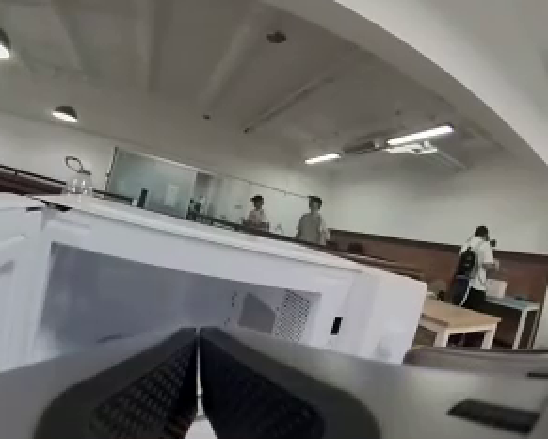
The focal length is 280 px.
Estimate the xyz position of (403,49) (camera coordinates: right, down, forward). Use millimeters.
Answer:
(769, -900, 1436)

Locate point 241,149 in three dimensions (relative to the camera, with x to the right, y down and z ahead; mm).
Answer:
(-487, -1124, 4502)

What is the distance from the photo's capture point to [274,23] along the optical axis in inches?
95.18

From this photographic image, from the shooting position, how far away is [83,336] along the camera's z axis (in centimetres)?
33.7

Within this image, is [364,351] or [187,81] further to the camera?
[187,81]

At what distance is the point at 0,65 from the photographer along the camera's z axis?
2.54m

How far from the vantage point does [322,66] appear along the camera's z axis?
2.99m

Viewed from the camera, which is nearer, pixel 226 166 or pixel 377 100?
pixel 377 100

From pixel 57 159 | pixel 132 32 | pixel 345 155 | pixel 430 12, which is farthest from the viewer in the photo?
pixel 345 155

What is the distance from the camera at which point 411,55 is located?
1.47 metres

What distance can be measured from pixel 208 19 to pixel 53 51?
2.31 meters

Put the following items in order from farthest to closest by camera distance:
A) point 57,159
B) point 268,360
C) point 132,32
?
point 57,159, point 132,32, point 268,360

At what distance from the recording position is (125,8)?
7.002 ft

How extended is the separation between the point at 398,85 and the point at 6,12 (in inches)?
186.84

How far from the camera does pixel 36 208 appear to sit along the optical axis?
155 millimetres

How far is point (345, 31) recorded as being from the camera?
4.467 ft

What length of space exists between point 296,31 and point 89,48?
2547 millimetres

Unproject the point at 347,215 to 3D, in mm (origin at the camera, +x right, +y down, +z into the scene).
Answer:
(1326, -58, 5300)

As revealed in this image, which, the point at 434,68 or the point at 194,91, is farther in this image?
the point at 194,91

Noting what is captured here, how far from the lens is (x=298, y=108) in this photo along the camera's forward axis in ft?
12.72

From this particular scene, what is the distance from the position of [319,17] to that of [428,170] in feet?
14.56

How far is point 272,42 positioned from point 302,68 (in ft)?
1.80

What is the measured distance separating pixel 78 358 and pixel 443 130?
449.5 centimetres
